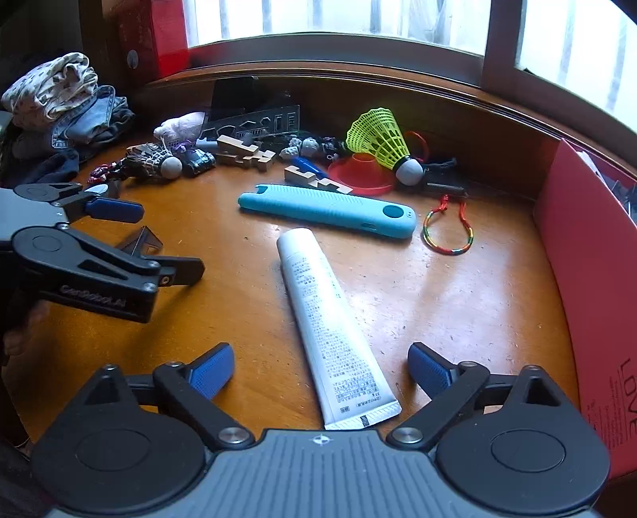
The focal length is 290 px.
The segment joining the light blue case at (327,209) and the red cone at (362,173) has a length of 7.4 cm.
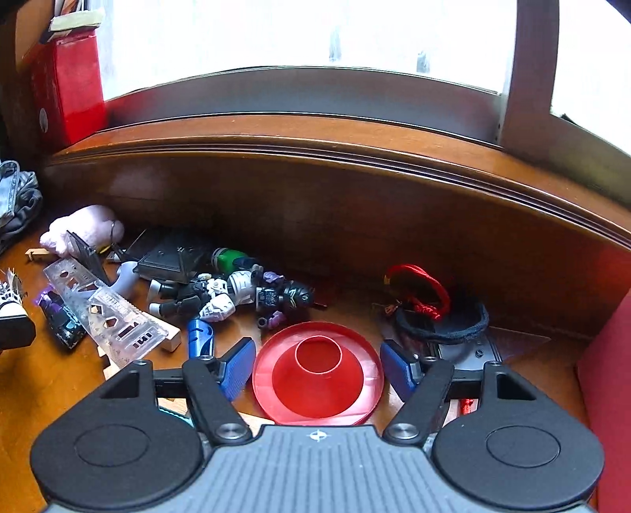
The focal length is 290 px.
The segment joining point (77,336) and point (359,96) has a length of 32.9 cm.
